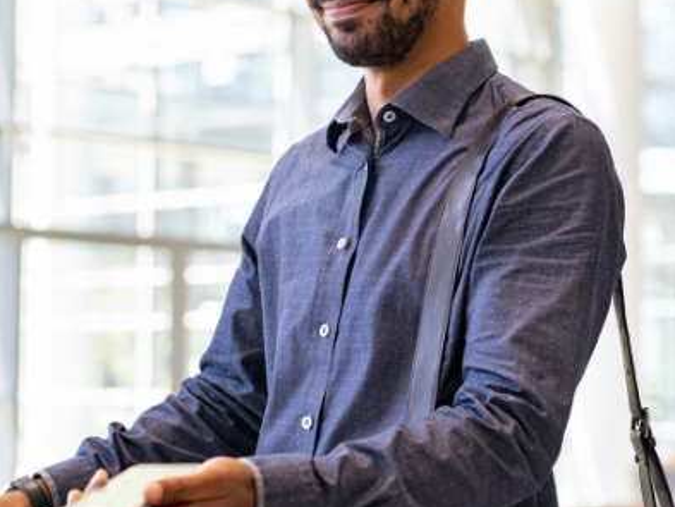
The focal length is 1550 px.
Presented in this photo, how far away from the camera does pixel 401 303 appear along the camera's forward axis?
6.23 ft

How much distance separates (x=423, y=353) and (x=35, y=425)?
32.3 ft

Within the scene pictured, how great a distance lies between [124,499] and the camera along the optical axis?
1473 millimetres

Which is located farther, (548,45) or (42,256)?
(548,45)

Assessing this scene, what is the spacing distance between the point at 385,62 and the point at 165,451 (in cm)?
61

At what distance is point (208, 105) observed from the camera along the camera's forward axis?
12.2m

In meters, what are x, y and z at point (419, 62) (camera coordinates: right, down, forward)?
(0.11, -0.26, 2.08)

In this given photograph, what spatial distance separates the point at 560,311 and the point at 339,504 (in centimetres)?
36

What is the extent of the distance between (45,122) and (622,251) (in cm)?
963

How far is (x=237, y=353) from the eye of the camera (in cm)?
227

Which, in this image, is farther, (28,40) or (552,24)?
(552,24)

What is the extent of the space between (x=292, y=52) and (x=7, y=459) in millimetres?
3948

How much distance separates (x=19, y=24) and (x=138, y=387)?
295 centimetres

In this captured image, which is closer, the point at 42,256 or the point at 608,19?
the point at 42,256

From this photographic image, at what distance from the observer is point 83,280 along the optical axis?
37.8 ft

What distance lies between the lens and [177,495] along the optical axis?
4.84 ft

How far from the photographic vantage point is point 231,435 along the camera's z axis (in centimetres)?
225

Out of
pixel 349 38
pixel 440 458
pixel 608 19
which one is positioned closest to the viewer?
pixel 440 458

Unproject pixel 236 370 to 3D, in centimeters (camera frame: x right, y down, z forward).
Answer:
(-15, 17, 227)

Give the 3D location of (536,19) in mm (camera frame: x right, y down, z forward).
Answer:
(1865, -2187, 14403)

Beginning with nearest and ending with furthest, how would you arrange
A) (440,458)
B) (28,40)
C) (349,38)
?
1. (440,458)
2. (349,38)
3. (28,40)

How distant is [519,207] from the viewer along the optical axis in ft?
5.98

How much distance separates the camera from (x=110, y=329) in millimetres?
11893
